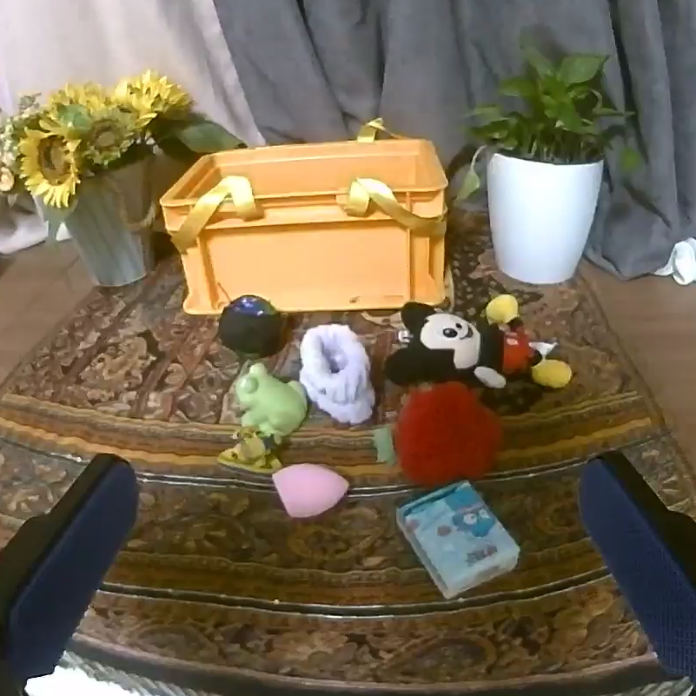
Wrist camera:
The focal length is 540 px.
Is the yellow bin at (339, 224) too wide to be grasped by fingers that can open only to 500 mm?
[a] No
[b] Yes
a
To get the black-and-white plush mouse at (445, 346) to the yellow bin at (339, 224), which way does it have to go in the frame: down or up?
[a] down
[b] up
b
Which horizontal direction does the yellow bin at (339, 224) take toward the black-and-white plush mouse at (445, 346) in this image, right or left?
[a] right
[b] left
a
